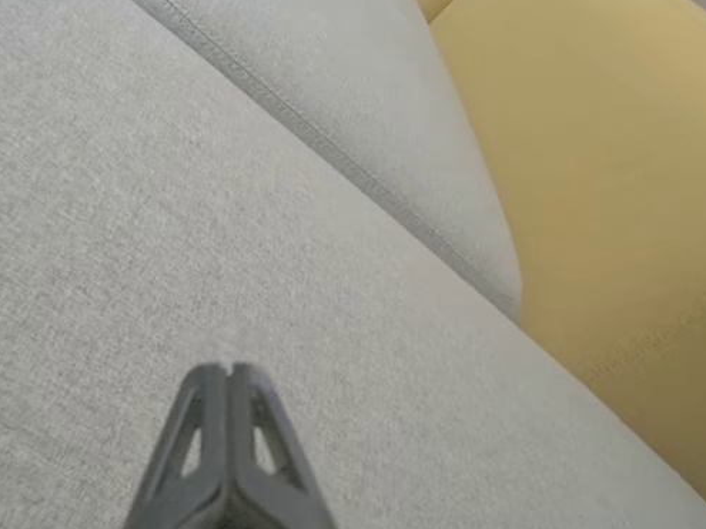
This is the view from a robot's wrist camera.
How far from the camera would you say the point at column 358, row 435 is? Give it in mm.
Somewhere near 266 mm.

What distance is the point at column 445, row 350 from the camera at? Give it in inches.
The depth is 14.9 in.

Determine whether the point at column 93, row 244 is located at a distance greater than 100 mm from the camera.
yes

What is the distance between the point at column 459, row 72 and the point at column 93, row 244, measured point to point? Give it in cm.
About 124.6 cm apart.

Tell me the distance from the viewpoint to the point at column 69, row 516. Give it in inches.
It's 6.2 in away.

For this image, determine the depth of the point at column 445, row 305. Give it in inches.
Approximately 16.9 in.

